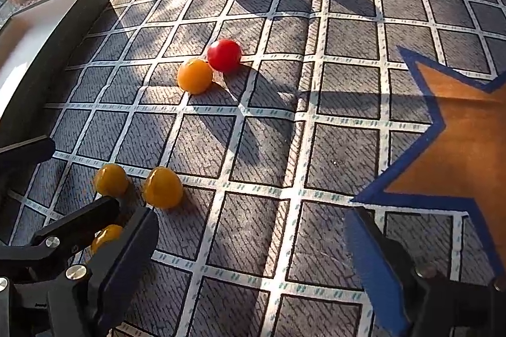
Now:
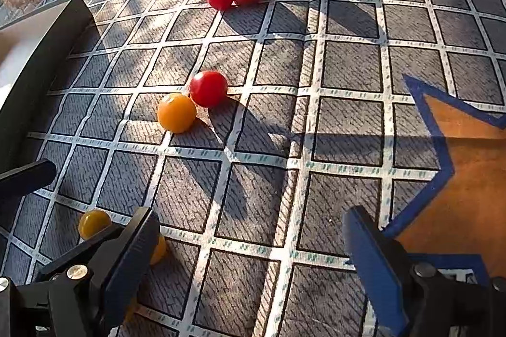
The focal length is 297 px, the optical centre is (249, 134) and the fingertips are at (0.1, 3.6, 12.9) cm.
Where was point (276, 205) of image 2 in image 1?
[285, 151]
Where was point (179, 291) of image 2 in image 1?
[193, 233]
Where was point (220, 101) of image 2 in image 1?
[235, 67]
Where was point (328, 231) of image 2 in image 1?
[333, 172]
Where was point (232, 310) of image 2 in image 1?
[244, 248]
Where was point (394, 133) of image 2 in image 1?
[390, 92]
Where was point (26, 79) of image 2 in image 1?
[44, 57]
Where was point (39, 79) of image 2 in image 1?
[57, 56]
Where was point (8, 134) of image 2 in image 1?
[25, 105]
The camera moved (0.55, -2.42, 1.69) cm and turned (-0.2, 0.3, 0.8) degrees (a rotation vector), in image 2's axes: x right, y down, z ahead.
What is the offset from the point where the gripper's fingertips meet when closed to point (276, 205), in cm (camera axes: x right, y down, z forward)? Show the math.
In image 1: (285, 151)
Lens distortion: small
Corrected for the turn = (285, 151) rotated by (0.2, -0.3, -0.8) degrees = (284, 149)
Shift in y = 149 - 205 = -56 px
Pixels from centre = 149 - 134 = 15 px
Depth = (focal length · move down - pixels from centre · move ahead) / shift = (297 · (-2.42) - 15 · 1.69) / (-56) = (-718.74 - 25.35) / (-56) = -744.09 / (-56) = 13.3 cm
Right of the camera = (x - centre x) · depth / focal length = (276 - 249) · 13.3 / 297 = 1.2 cm
Down from the camera = (y - centre y) · depth / focal length = (205 - 134) · 13.3 / 297 = 3.2 cm
Offset = (right, down, depth) - fingertips = (1.2, 3.2, 13.3) - (0.1, 3.6, 12.9) = (1.1, -0.4, 0.4) cm
Between the fingers? yes
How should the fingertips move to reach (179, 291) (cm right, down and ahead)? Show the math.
In image 1: (193, 233)
Lens distortion: too large to triangulate
Depth by eye ≈ 12.0 cm
Right of the camera ≈ -3.2 cm
Down from the camera ≈ 7.2 cm
Offset = (right, down, depth) - fingertips = (-3.2, 7.2, 12.0) - (0.1, 3.6, 12.9) = (-3.3, 3.6, -0.9) cm
Between the fingers? no
